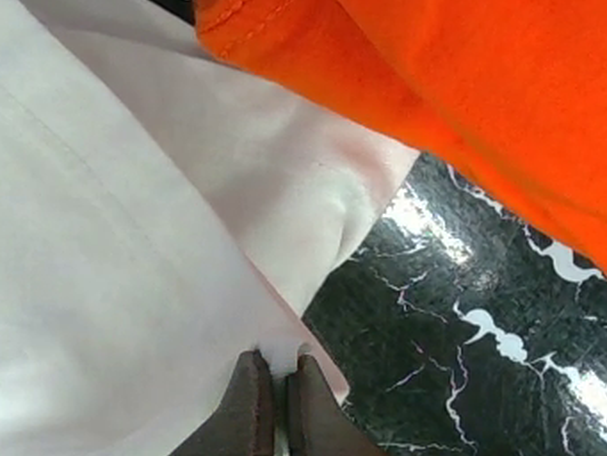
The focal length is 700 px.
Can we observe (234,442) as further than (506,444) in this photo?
No

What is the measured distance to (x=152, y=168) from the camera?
17.9 cm

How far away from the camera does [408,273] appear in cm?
22.6

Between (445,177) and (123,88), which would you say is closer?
(123,88)

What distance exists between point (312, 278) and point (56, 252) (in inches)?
2.81

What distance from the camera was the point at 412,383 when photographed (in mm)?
241

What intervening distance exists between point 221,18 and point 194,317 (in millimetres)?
74

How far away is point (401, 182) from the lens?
7.95 inches

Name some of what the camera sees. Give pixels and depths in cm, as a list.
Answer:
- orange t-shirt (568,25): 15.7 cm

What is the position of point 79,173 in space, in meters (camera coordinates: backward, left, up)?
(-0.183, 0.059, 0.014)

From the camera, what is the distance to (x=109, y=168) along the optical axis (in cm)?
18.2

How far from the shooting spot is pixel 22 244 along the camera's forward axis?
0.187 m

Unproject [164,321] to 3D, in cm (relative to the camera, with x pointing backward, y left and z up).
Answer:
(-18.5, 3.7, -2.5)

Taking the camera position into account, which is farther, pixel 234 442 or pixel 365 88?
pixel 365 88

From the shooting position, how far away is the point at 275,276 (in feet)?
0.652

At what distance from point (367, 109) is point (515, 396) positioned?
127mm

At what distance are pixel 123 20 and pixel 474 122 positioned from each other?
0.096 meters

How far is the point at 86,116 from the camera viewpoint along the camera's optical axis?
0.591 feet
